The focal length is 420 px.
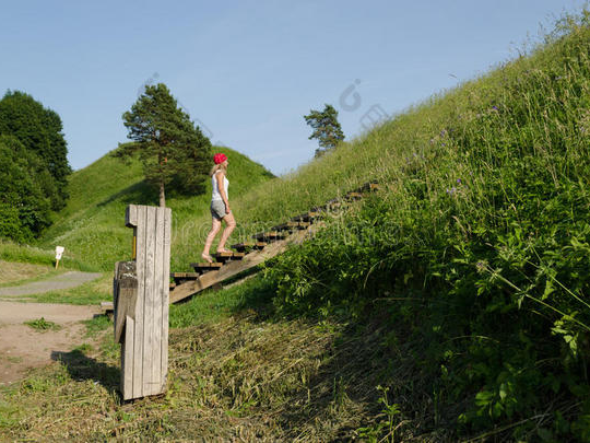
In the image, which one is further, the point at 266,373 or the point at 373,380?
the point at 266,373

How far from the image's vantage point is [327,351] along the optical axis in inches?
167

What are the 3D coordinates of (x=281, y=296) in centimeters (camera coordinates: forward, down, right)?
(571, 103, -19)

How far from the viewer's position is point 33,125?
44.3m

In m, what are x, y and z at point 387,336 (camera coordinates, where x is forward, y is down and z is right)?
(4.00, 1.09, 0.87)

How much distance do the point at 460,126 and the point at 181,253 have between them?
30.2ft

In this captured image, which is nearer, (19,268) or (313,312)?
(313,312)

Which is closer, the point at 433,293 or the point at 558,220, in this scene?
the point at 558,220

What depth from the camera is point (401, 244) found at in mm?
4527

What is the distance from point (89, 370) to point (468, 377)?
15.1 ft

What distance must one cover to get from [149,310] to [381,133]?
1447 centimetres

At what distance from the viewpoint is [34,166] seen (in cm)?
4028

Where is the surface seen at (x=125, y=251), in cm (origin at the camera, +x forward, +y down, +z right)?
(2659, 189, -1090)

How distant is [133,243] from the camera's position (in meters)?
4.26

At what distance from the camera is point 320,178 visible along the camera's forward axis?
15009 millimetres

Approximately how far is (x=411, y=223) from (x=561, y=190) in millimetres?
1346

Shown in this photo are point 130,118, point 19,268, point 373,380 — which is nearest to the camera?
point 373,380

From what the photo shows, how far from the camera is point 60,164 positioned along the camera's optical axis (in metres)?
46.3

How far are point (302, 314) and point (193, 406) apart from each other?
176cm

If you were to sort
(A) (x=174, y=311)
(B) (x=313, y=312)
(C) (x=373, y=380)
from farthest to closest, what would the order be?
(A) (x=174, y=311), (B) (x=313, y=312), (C) (x=373, y=380)

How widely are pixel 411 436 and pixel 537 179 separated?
2617mm

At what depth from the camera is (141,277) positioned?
13.9ft

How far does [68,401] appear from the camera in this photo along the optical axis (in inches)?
169
